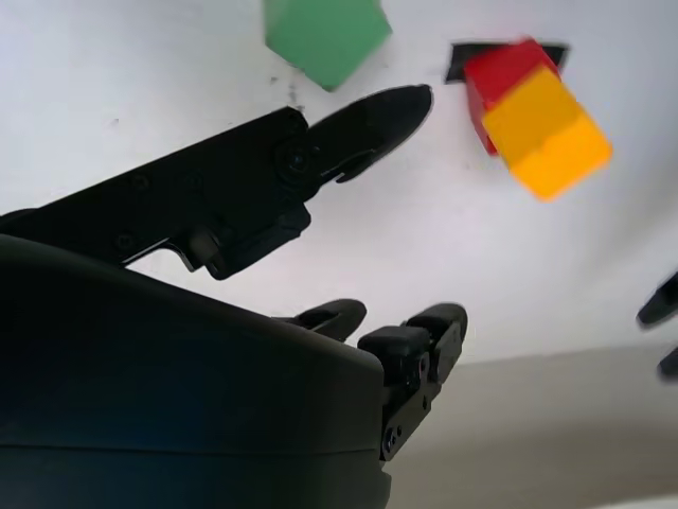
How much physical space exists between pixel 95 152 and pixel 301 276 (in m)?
0.236

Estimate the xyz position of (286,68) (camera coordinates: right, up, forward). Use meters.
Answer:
(-0.040, 0.122, 0.270)

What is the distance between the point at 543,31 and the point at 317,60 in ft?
0.535

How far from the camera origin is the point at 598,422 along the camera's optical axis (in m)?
0.797

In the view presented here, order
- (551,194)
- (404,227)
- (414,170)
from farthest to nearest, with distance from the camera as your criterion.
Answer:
(404,227) > (414,170) > (551,194)

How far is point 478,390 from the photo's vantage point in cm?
82.6

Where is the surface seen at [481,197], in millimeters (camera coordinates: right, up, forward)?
(130, 56, 404)

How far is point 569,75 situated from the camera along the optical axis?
11.98 inches

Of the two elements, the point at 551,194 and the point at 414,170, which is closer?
the point at 551,194

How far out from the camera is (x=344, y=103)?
0.974ft

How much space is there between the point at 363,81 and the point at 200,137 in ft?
0.409

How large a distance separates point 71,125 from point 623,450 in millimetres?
978

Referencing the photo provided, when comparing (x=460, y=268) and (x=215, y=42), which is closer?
(x=215, y=42)

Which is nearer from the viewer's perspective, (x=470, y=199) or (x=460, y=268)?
(x=470, y=199)

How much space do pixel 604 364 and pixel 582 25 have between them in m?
0.768

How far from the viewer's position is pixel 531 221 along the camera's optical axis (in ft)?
1.458

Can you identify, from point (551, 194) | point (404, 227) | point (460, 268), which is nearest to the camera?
point (551, 194)

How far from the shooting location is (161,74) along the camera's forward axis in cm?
26.3

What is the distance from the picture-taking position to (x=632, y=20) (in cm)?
27.4

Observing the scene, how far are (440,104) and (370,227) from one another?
0.144 meters

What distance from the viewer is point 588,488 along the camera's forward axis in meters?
0.756

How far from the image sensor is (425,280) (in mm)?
515

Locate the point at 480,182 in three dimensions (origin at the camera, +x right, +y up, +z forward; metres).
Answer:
(0.124, 0.068, 0.388)
